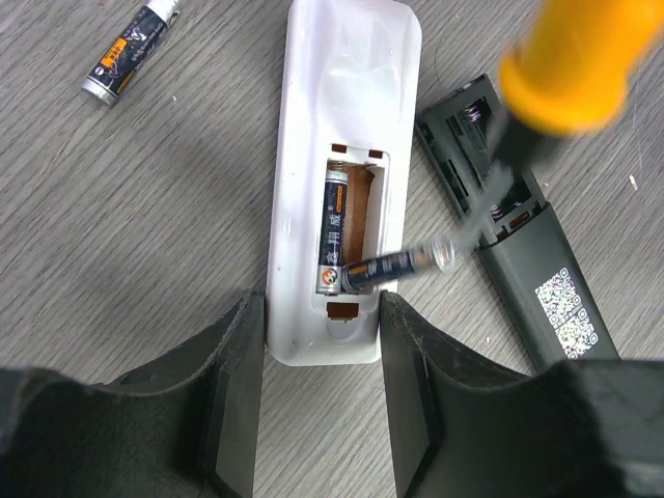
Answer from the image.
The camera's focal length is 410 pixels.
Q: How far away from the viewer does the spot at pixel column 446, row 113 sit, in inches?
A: about 6.3 inches
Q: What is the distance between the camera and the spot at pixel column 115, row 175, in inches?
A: about 5.4 inches
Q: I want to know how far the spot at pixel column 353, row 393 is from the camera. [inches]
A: about 6.6 inches
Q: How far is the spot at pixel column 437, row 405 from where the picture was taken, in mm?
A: about 72 millimeters
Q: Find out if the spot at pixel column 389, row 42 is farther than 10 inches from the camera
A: no
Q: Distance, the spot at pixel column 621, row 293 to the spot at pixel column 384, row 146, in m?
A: about 0.157 meters
